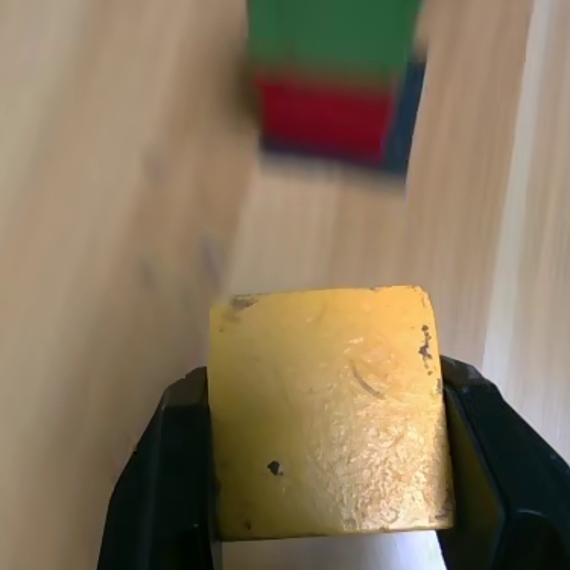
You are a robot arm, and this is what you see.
> What's the actual width across the yellow block (cm)?
4.1cm.
